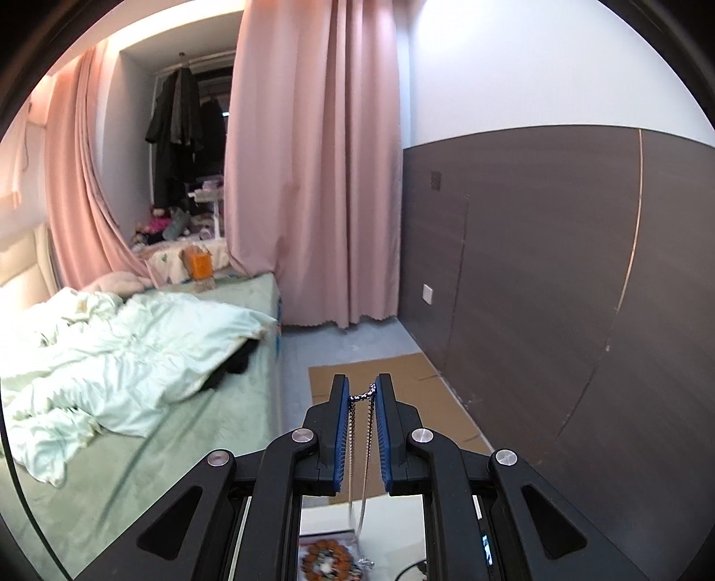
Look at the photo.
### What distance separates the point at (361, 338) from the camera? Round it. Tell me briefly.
Roughly 176 cm.

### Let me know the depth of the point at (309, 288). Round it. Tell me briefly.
Estimated at 165 cm.

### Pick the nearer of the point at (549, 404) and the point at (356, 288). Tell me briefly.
Closer: the point at (549, 404)

